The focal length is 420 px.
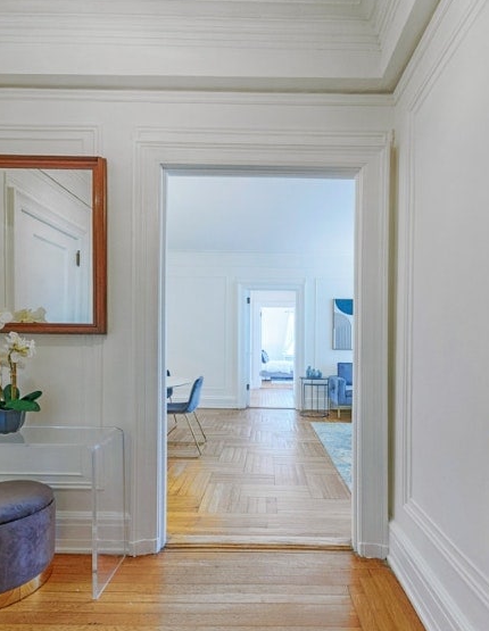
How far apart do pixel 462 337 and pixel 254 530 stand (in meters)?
1.66

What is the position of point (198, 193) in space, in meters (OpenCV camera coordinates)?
(-0.53, -1.38, 4.65)

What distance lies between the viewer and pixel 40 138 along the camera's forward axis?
6.94ft

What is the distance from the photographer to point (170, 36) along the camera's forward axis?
6.55 feet

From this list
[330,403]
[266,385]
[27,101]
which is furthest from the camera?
[266,385]

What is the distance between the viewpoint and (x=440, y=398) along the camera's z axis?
1697mm

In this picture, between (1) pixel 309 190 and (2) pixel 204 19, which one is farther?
(1) pixel 309 190

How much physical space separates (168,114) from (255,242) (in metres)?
3.98

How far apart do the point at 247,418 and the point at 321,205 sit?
9.83 feet

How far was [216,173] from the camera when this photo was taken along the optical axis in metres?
2.26

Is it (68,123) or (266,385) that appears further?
(266,385)

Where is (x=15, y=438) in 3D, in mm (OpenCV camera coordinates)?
(-1120, 596, 1989)

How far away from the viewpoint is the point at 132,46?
1.99 metres

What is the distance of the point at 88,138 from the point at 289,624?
7.95 feet

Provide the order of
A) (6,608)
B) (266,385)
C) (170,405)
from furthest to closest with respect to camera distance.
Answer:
(266,385)
(170,405)
(6,608)

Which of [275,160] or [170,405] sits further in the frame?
[170,405]

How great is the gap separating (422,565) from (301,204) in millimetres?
3826

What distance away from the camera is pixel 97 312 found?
2.11 metres

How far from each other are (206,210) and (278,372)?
706cm

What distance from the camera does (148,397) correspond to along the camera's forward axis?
7.08ft

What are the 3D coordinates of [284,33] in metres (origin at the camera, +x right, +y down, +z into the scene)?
(0.20, -1.40, 2.03)

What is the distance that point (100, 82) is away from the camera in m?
2.06

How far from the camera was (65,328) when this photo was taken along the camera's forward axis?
2.10 m
